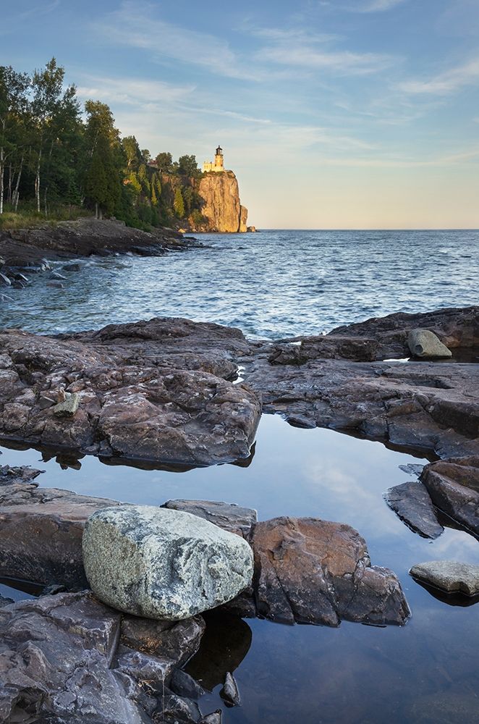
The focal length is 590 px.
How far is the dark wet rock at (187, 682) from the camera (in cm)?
390.8
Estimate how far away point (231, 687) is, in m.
3.95
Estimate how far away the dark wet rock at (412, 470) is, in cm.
774.6
